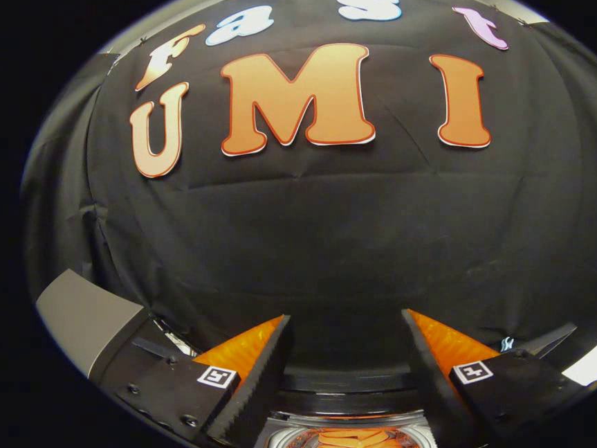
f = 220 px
> What depth would a depth sensor at the camera report for the point at [479, 183]?
Maybe 41.5 cm.
> Quick one: depth of the point at [457, 257]?
Roughly 49.8 cm from the viewpoint.
> how much farther is the point at [481, 329] compared to the point at [432, 226]
It's 9.6 cm deeper.
> How far is the point at [189, 283] from me, looking through this camera?
I'd estimate 75.2 cm.
